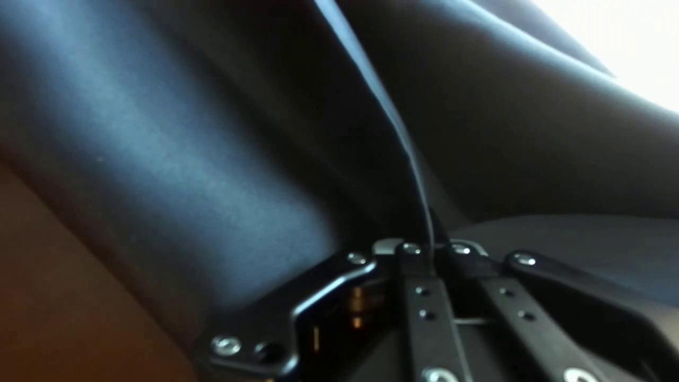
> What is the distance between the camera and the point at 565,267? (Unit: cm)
Approx. 11.7 cm
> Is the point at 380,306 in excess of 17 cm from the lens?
No
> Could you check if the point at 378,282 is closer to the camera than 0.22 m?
Yes
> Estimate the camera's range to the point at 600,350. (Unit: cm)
Approx. 10.1 cm
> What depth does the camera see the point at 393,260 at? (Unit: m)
Approx. 0.126 m
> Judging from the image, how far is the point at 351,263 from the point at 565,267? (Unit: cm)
Approx. 6.4 cm
